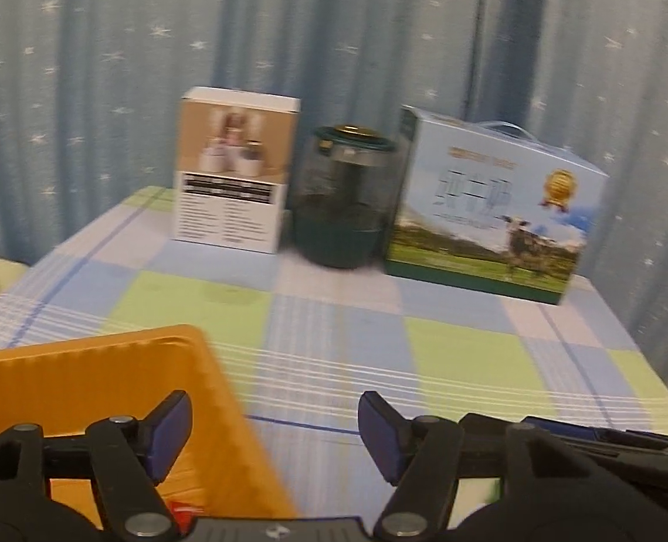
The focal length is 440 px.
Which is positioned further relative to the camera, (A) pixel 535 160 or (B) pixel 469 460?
(A) pixel 535 160

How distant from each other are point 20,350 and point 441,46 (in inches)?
24.54

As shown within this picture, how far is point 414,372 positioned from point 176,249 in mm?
318

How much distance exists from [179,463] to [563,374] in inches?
16.16

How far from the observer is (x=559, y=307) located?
0.583m

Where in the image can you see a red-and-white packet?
(184, 510)

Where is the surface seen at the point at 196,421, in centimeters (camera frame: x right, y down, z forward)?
(-8.8, 9.9, 26.5)

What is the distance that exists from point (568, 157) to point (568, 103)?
20.6 cm

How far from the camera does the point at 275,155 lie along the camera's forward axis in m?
0.495

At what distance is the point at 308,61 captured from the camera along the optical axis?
0.670 m

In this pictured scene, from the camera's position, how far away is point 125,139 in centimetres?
70.9

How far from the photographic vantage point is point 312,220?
0.525 meters

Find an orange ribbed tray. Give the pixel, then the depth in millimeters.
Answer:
(65, 391), 251 millimeters

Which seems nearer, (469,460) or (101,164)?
(469,460)

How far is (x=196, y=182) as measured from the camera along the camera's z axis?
19.81 inches

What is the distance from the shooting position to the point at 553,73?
599 millimetres

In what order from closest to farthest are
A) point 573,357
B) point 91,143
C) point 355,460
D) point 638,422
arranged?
point 355,460 < point 638,422 < point 573,357 < point 91,143

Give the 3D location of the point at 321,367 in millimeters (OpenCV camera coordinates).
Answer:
(-11, 86, 386)

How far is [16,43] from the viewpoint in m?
0.603
